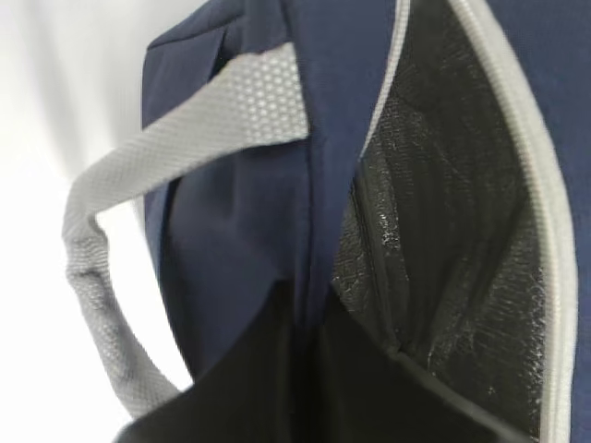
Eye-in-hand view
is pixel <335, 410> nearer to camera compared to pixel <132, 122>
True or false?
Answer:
True.
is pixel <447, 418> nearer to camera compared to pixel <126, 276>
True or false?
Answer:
True.
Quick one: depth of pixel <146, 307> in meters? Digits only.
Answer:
0.301
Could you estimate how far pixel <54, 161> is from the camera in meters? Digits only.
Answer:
0.281
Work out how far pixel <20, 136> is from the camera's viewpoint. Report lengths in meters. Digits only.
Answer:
0.275
